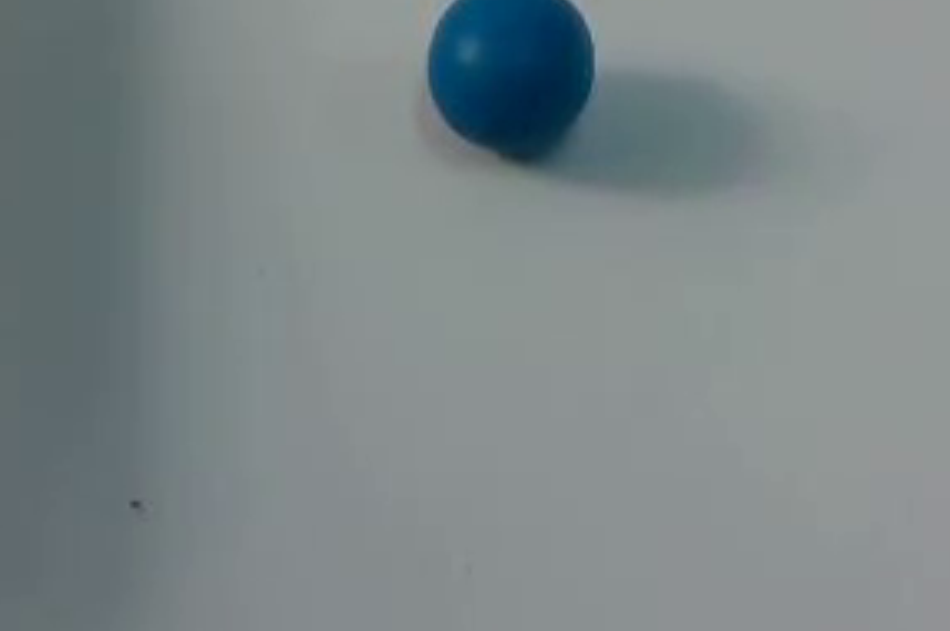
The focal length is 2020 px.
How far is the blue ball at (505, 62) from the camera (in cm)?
48.7
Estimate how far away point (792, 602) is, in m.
0.422
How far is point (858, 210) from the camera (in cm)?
49.2
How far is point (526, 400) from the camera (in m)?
0.453
